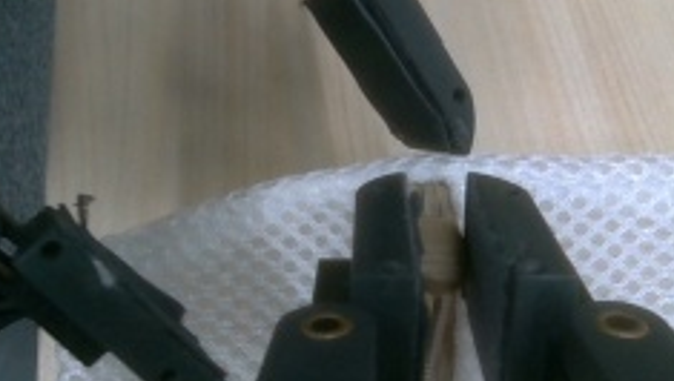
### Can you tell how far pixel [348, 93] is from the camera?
Around 167 mm.

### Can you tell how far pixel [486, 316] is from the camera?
Around 83 mm.

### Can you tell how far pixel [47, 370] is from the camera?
Around 148 mm.

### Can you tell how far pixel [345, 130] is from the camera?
Around 164 mm.

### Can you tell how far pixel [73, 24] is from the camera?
Around 188 mm.

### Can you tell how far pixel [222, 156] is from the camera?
Around 166 mm.

